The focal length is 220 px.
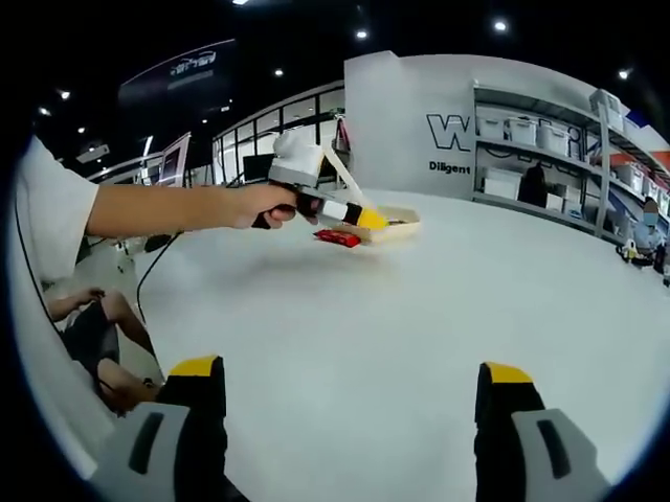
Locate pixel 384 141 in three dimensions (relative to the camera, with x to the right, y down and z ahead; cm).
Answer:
(48.4, -157.3, 251.0)

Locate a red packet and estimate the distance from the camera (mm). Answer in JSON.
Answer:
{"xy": [338, 236], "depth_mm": 414}

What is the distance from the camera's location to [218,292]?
0.272 metres

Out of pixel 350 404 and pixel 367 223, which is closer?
pixel 350 404

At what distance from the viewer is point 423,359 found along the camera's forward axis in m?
0.168

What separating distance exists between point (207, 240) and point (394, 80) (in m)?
2.963

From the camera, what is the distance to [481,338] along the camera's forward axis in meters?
0.181

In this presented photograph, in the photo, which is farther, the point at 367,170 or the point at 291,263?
the point at 367,170

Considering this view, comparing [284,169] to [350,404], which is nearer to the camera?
[350,404]

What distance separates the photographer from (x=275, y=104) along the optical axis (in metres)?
3.356

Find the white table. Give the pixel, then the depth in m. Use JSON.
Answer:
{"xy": [418, 314], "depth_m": 0.225}

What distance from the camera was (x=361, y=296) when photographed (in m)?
0.262

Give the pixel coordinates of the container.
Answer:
(403,222)

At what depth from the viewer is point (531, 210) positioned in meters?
1.538

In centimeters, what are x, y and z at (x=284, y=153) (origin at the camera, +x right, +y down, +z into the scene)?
(-8.3, -14.6, 25.7)

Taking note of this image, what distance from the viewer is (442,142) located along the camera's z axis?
7.289 feet

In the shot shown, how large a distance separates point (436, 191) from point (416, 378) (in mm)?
2759

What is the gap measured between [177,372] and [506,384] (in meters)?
0.153

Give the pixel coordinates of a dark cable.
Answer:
(138, 288)

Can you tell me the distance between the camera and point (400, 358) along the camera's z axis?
6.78 inches

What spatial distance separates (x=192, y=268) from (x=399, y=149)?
9.070 feet
